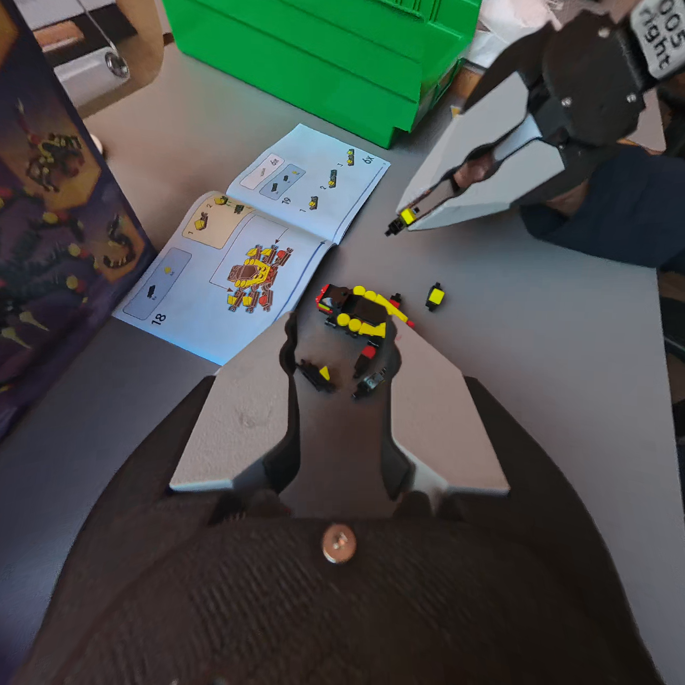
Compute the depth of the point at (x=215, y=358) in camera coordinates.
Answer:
Somewhere near 172 millimetres.
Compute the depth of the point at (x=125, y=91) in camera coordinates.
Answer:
Somewhere near 192 millimetres.
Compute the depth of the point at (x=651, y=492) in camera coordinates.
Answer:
Somewhere near 185 millimetres.
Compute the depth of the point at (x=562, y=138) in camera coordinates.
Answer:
Somewhere near 180 millimetres.
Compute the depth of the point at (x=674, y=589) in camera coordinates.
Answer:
Somewhere near 162 millimetres.
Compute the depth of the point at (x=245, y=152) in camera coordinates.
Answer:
Somewhere near 266 millimetres.
